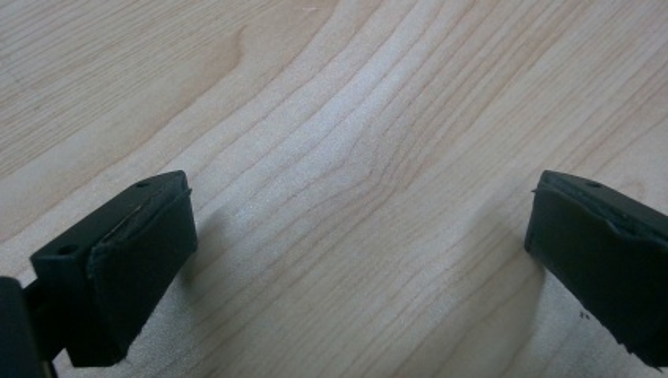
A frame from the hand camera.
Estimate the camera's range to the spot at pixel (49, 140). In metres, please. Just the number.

0.110

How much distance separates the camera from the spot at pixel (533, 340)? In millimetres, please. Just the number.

90

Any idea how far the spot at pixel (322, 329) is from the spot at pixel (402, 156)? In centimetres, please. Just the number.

5.7

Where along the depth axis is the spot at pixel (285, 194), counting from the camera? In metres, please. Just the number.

0.104

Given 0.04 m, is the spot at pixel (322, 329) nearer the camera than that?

no

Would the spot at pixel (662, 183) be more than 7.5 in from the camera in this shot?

no

